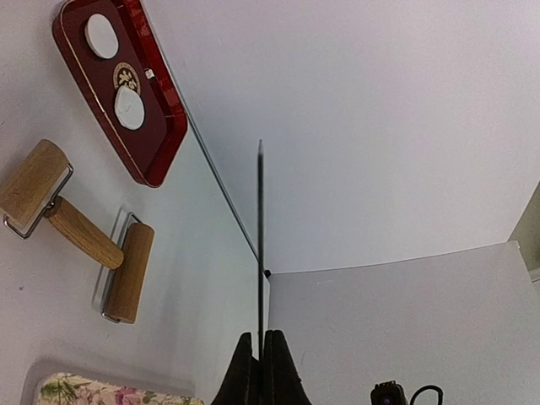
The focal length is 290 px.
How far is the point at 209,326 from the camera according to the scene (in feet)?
1.507

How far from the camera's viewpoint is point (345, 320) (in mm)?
834

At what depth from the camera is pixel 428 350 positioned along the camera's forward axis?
68.5cm

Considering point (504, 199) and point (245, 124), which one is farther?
point (504, 199)

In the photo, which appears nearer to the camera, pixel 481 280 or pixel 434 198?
pixel 434 198

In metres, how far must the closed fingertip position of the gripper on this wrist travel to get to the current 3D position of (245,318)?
0.615

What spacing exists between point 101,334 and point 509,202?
101.5cm

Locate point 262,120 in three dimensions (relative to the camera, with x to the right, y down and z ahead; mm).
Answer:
(-1, -149, 540)

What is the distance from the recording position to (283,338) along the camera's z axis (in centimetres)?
8.6

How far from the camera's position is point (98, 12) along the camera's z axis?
0.247 meters

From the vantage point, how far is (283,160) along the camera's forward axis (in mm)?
612

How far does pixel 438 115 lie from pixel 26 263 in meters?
0.664

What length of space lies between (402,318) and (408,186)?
1.436 feet

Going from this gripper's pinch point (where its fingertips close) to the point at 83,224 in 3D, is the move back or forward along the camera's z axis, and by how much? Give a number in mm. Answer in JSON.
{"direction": "forward", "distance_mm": 107}

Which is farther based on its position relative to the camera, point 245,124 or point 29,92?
point 245,124

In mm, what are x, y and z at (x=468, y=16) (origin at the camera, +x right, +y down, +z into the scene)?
(351, -309, 334)

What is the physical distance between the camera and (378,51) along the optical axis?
1.369 ft

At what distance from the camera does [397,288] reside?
2.796ft

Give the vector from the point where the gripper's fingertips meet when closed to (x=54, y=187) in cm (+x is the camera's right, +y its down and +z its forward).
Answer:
(-15.3, -5.9, 7.9)

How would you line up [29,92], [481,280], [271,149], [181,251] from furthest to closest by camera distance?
[481,280] → [271,149] → [181,251] → [29,92]

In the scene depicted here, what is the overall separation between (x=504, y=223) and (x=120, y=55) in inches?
44.08

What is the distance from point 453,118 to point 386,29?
0.248 m

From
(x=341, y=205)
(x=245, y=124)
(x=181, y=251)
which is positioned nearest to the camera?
(x=181, y=251)

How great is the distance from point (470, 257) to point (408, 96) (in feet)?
2.363

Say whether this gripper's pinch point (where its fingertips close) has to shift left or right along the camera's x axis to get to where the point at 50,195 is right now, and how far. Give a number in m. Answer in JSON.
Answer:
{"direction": "left", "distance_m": 0.155}

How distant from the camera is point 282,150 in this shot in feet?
1.946

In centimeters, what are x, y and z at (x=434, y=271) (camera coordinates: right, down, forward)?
(59.0, 25.4, 85.0)
